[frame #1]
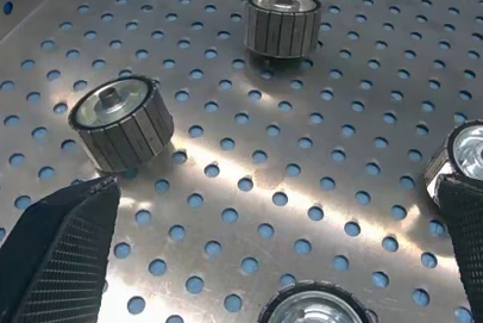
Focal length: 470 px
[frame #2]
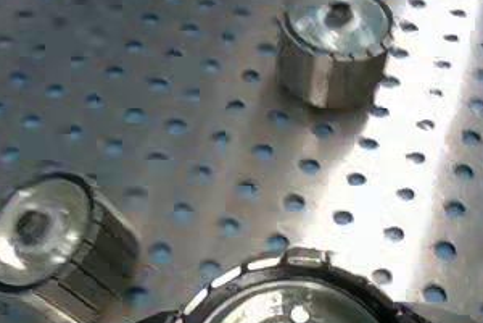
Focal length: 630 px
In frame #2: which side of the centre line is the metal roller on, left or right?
left
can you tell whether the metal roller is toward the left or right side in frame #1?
left
